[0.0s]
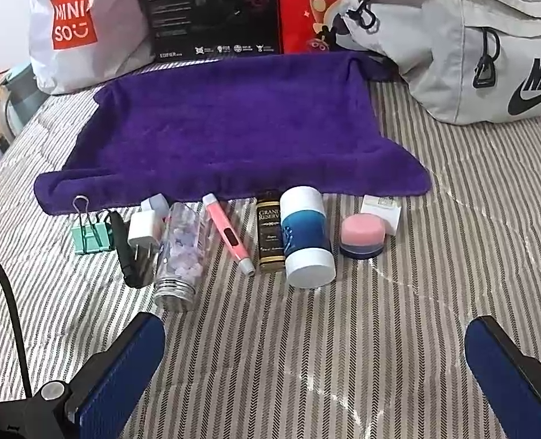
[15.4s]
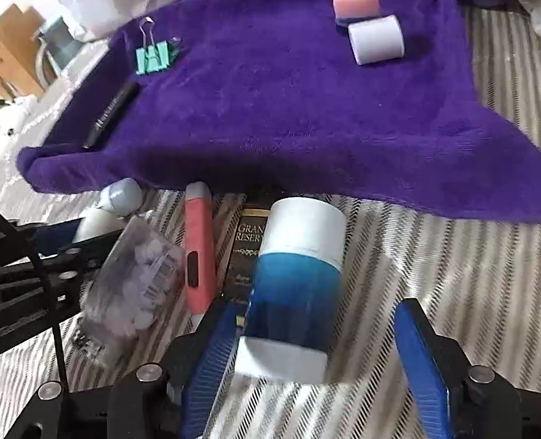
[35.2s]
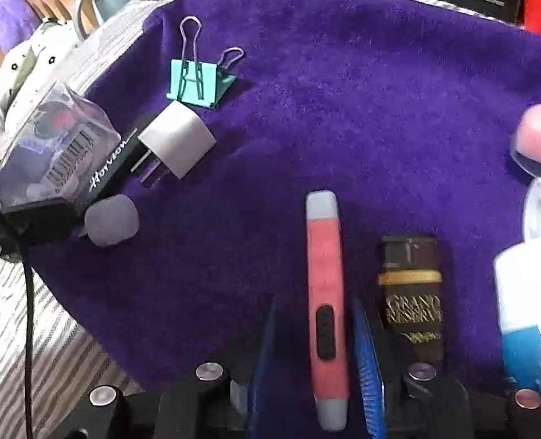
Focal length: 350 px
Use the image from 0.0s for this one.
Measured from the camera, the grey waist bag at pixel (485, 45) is 10.9 in away.
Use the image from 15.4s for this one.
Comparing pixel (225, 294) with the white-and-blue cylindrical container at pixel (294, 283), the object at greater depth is pixel (225, 294).
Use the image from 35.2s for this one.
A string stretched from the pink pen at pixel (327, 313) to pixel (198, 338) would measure 2.4 in.
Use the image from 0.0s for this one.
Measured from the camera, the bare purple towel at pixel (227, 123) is 15.6 in away.
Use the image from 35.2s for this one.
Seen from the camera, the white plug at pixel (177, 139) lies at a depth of 6.5 in.
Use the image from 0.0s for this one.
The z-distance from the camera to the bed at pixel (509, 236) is 10.4 in.
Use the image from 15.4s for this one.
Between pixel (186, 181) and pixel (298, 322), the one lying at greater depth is pixel (186, 181).
